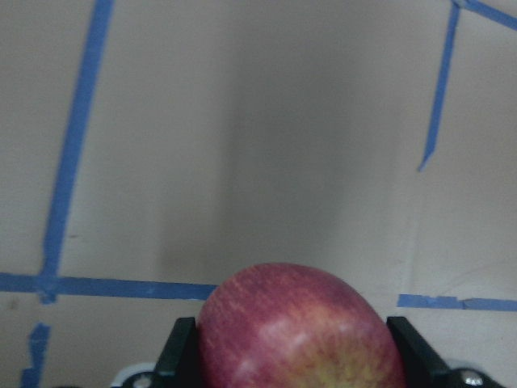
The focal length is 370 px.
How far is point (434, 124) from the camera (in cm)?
28.9
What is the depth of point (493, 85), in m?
0.308
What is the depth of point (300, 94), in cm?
25.1
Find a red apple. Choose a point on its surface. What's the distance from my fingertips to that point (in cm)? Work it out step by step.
Where the fingertips would meet: pixel (289, 329), depth ≈ 16.0 cm
Red apple: pixel (283, 325), depth ≈ 12.7 cm
Forward = object depth - fingertip depth = 12.7 - 16.0 = -3.3 cm
Right of the fingertips ≈ -0.5 cm
Down from the fingertips ≈ -1.3 cm
Straight-line distance = sqrt(forward^2 + right^2 + down^2) = sqrt((-3.3)^2 + (-0.5)^2 + (-1.3)^2) = 3.6 cm
